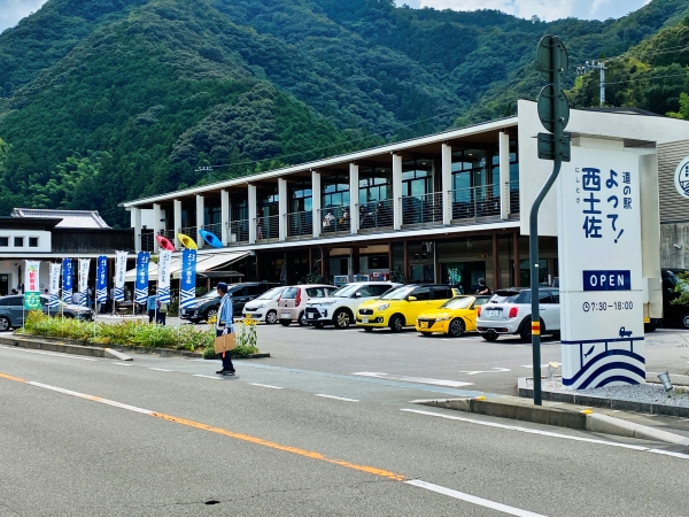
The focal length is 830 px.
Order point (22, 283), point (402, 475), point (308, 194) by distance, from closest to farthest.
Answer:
point (402, 475) → point (308, 194) → point (22, 283)

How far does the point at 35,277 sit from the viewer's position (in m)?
31.5

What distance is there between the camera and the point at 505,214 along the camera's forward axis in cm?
3230

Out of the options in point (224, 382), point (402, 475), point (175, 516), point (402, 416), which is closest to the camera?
point (175, 516)

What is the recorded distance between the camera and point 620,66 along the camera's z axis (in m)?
64.6

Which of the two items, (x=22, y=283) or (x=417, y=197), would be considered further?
(x=22, y=283)

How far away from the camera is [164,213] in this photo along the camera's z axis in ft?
193

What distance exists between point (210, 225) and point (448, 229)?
2242 cm

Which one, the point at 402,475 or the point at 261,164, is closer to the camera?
the point at 402,475

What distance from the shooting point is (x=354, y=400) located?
1239cm

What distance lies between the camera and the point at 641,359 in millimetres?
12529

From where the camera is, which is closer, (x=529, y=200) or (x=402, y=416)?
(x=402, y=416)

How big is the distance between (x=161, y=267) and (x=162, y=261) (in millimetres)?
193

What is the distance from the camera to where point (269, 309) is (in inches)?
1360

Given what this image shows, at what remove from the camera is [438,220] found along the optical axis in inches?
1447

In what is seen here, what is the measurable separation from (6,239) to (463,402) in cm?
5240

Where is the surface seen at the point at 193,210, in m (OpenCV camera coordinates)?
(-10.57, -3.34, 58.02)

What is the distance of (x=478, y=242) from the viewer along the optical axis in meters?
37.1

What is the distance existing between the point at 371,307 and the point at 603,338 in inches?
663

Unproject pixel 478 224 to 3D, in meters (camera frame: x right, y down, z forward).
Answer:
(5.33, -1.35, 33.22)

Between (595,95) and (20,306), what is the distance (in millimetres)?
46623

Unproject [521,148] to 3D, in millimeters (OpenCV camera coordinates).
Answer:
(6379, -3945, 30001)

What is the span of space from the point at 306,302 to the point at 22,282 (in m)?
31.2
